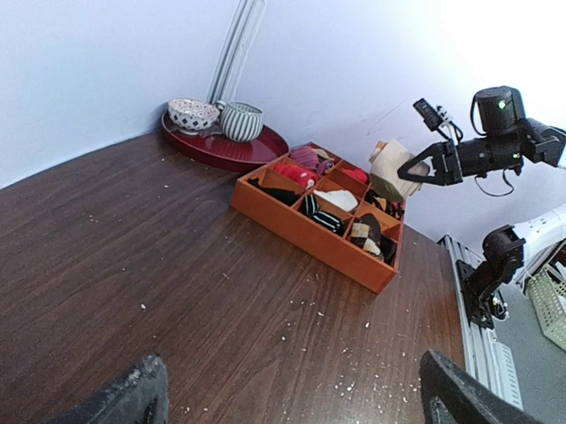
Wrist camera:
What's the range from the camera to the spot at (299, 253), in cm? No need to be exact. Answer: From where the picture was taken, the spot at (299, 253) is about 43 cm away.
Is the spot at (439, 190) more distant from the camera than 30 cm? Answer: Yes.
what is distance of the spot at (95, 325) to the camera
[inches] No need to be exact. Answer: The depth of the spot at (95, 325) is 9 in.
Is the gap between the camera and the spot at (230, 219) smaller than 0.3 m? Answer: No.
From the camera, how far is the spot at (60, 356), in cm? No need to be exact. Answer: Seen from the camera, the spot at (60, 356) lies at a depth of 19 cm.
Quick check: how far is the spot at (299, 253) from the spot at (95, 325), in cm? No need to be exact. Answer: As the crow flies, the spot at (299, 253) to the spot at (95, 325) is 29 cm.
